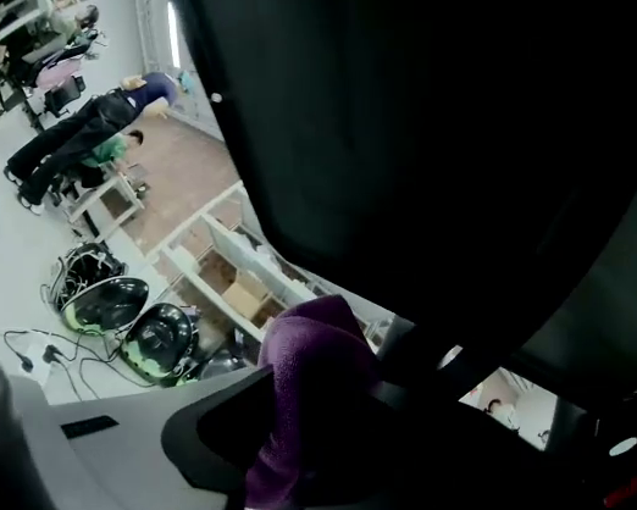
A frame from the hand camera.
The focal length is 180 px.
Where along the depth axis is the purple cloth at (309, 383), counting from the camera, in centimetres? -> Maybe 8.3 centimetres.
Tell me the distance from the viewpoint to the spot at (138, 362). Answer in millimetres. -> About 532 millimetres from the camera.
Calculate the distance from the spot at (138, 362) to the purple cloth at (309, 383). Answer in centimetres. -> The distance is about 103.4 centimetres.
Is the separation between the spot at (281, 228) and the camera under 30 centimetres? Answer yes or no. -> Yes.
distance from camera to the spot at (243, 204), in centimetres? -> Roughly 174.0 centimetres.
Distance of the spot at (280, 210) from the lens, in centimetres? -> 12.8 centimetres from the camera.
